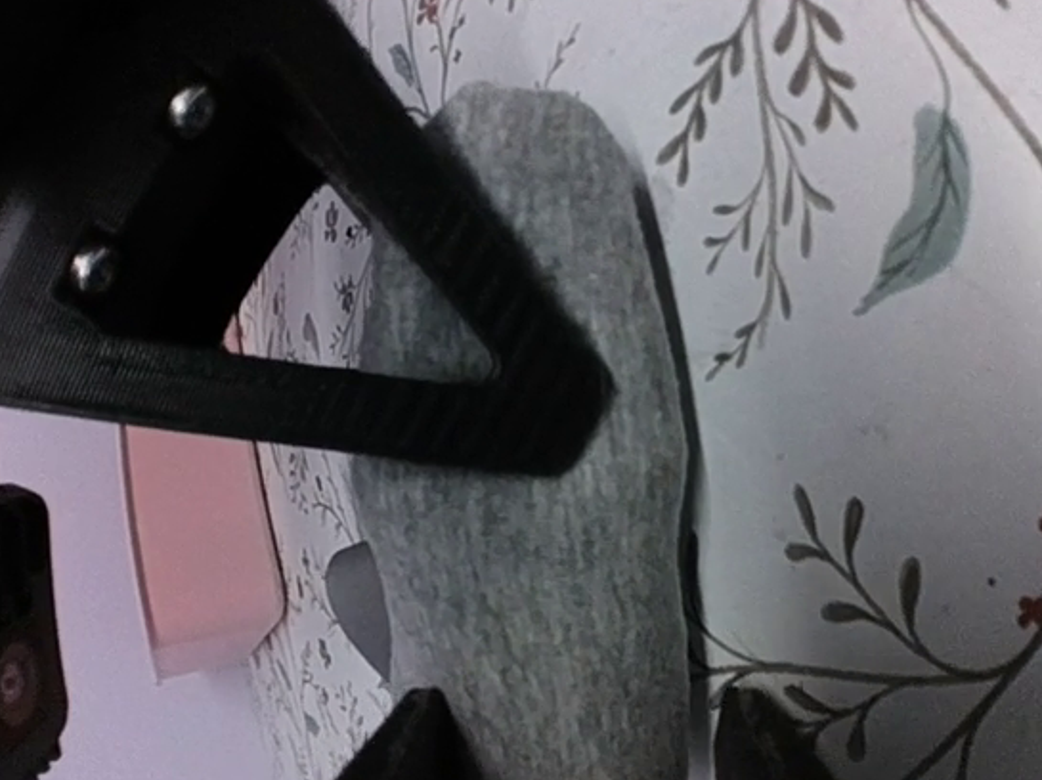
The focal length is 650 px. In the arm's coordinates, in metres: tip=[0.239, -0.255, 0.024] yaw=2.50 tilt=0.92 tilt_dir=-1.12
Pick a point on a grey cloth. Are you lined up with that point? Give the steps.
Grey cloth: pixel (536, 599)
Spot straight below the gripper: (585, 719)
Offset right in the picture ≈ 0.004 m
Offset up in the picture ≈ 0.026 m
Picture right, in the arm's axes = (cos(yaw), sin(yaw)) = (cos(2.50), sin(2.50)) = (-0.801, 0.598)
Picture up, in the arm's axes = (-sin(yaw), cos(yaw)) = (-0.598, -0.801)
Move = offset right × picture right + offset up × picture up = 0.004 × (-0.801, 0.598) + 0.026 × (-0.598, -0.801) = (-0.019, -0.018) m
New position = tip + move = (0.239, -0.255) + (-0.019, -0.018) = (0.220, -0.273) m
Distance to move = √((-0.019)² + (-0.018)²) = 0.026 m
Lined up (within 0.02 m)? 0.026 ≥ 0.02, so no
